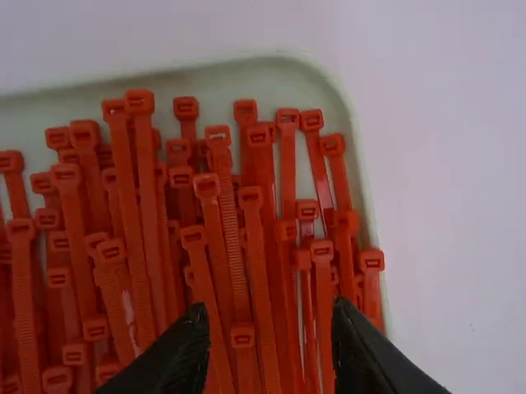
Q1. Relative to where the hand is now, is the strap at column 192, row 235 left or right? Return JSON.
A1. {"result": "left"}

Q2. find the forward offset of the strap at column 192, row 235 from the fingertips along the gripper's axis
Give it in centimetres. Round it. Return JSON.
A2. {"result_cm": 3}

